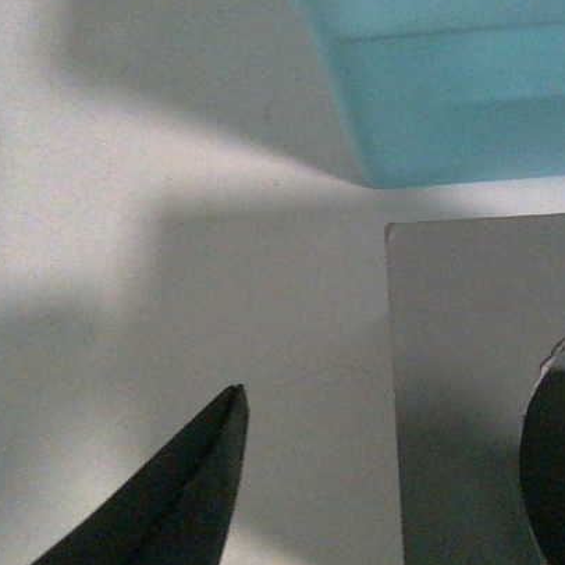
[request] How far in the gripper's pointing direction does the blue box located at (543, 73) lie beyond the fingertips? Use centimetres.
[reply] Around 4.5 centimetres
[request] What's the horizontal offset of the blue box located at (543, 73) from the tool tip in this view? Use centimetres.
[reply] Right: 3.0 centimetres
[request] Alignment to the round-recess cube located at (501, 295), two components please: lateral and vertical. Use centimetres.
[reply] Right: 1.5 centimetres, up: 2.0 centimetres
[request] How far away does the round-recess cube located at (501, 295) sit from the point where this was shot? Use centimetres.
[reply] Around 9.3 centimetres
